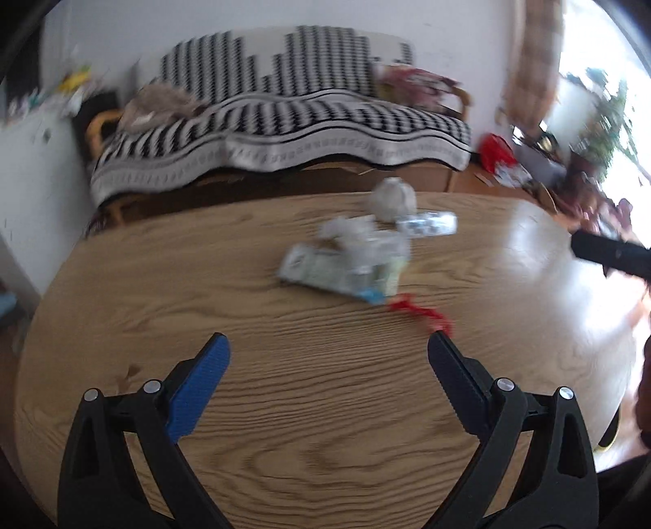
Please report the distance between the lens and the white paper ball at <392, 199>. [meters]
Roughly 0.344 meters.

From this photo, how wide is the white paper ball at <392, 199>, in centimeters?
6.7 centimeters wide.

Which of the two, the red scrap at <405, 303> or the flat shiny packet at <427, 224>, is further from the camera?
The flat shiny packet is deeper.

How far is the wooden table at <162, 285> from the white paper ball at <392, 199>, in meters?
roughly 0.334 meters

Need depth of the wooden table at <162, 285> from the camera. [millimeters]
Estimated at 266 millimeters.

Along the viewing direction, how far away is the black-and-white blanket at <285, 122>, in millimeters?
Looks like 752 millimeters.

